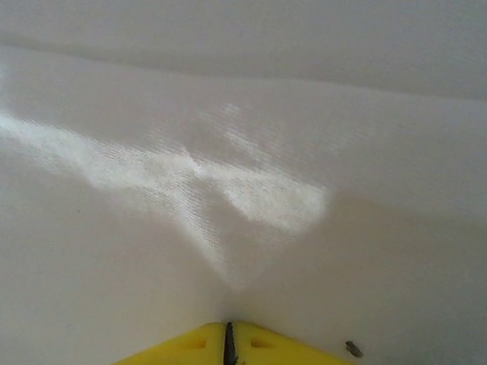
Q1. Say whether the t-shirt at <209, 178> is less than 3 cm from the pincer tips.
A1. no

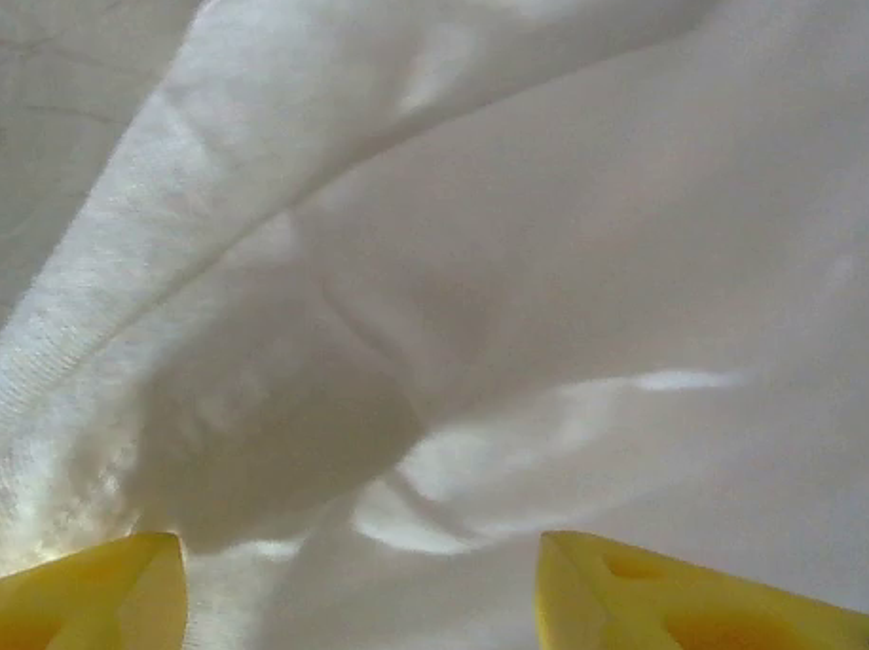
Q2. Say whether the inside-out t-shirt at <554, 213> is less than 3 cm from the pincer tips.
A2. no

